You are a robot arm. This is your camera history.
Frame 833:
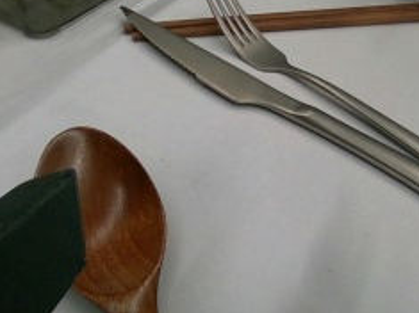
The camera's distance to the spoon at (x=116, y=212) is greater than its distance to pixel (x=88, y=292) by 2.2 centimeters.
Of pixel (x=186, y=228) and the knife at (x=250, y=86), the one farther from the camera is the knife at (x=250, y=86).
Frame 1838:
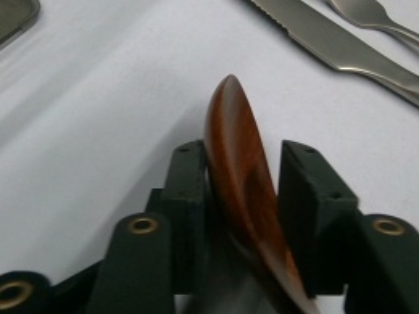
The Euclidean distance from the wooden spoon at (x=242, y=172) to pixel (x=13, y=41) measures 10.6 centimeters.
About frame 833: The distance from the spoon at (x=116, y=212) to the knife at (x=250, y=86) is 9.6 centimeters.
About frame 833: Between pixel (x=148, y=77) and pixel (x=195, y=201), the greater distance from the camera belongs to pixel (x=148, y=77).
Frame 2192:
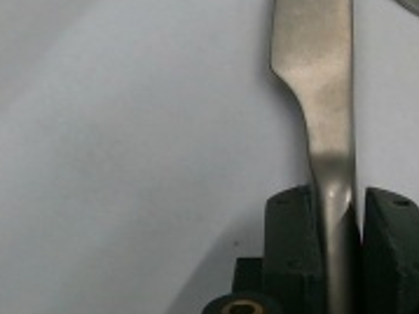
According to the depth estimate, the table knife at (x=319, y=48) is 11.2 centimeters from the camera.
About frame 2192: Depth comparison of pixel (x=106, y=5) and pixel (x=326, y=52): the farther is pixel (x=106, y=5).
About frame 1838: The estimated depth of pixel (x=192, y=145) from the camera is 9.5 centimeters.
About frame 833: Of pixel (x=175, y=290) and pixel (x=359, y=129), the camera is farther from pixel (x=359, y=129).
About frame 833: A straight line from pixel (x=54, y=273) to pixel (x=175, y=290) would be 6.4 centimeters long.
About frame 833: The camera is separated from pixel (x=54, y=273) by 7.5 centimeters.
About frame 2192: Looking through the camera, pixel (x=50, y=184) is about 12.5 centimeters away.
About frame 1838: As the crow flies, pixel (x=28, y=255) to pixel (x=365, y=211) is 10.6 centimeters.
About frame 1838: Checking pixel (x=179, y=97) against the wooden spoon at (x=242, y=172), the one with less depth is the wooden spoon at (x=242, y=172).
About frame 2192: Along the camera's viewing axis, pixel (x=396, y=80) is 12.9 centimeters out.
